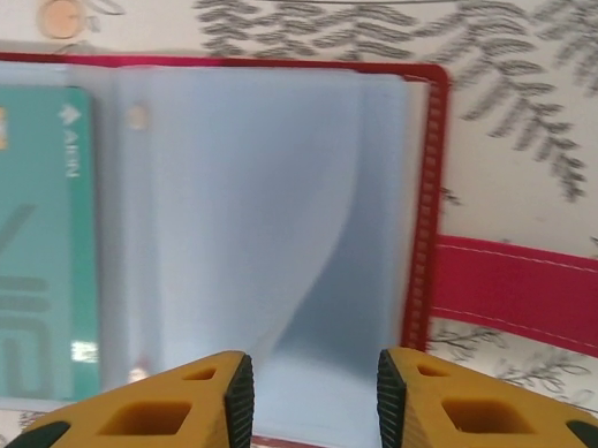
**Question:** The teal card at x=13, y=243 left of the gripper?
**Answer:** Yes.

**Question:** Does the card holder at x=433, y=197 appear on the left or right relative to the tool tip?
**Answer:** right

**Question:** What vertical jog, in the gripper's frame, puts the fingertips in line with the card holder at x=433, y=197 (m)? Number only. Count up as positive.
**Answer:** 0.023

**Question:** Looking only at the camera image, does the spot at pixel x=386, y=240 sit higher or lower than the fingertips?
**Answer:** Higher.

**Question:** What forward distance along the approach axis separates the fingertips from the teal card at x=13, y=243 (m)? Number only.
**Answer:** 0.037

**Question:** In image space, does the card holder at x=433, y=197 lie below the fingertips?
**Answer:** No.

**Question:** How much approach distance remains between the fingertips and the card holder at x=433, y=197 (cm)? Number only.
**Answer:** 3.6

